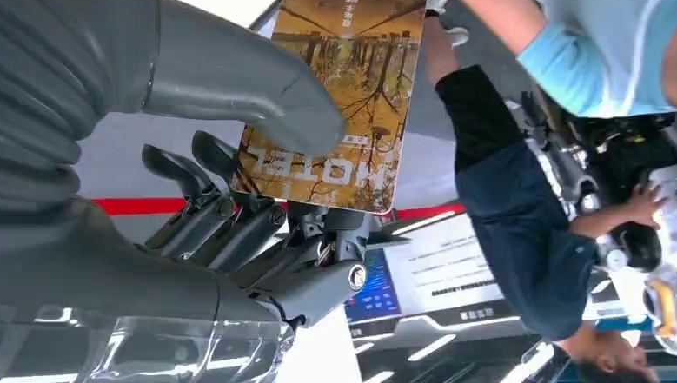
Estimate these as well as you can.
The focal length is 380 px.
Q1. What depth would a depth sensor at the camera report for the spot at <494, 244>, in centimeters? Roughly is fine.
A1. 135

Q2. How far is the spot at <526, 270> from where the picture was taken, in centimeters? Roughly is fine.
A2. 129

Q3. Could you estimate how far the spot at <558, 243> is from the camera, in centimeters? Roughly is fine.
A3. 125

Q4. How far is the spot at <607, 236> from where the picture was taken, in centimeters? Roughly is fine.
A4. 137

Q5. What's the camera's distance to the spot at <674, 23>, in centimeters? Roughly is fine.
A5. 50

